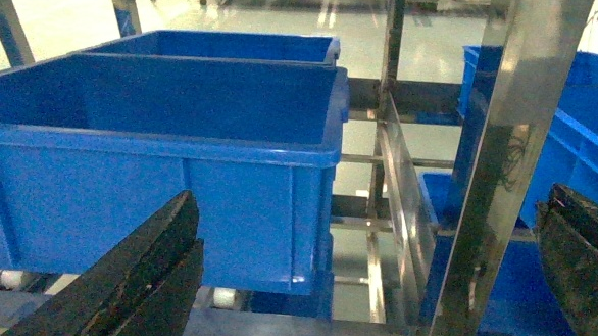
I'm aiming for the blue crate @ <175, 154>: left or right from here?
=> left
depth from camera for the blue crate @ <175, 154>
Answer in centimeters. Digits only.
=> 35.8
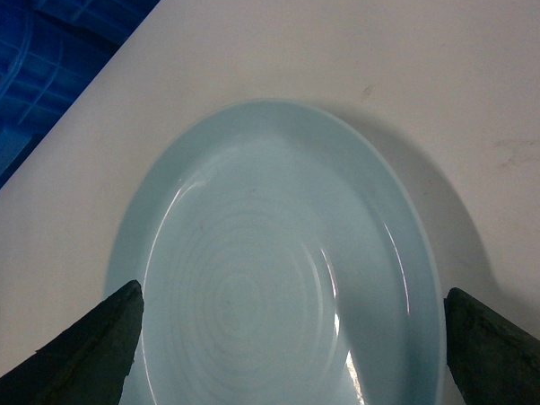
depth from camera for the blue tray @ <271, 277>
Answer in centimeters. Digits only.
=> 15.5
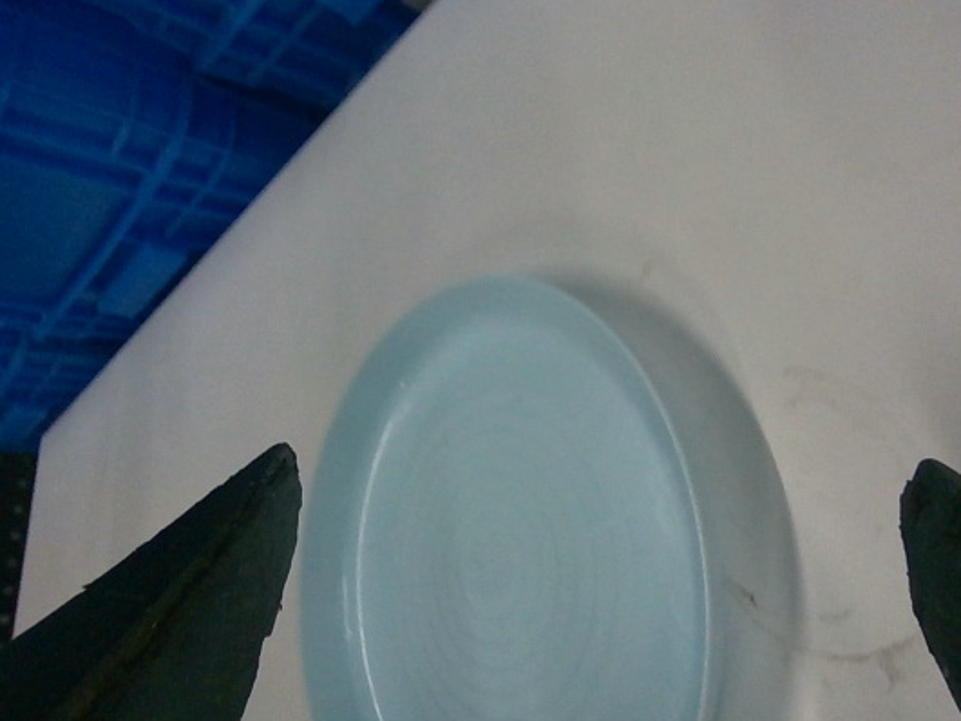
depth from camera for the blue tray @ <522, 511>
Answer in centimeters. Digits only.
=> 22.8
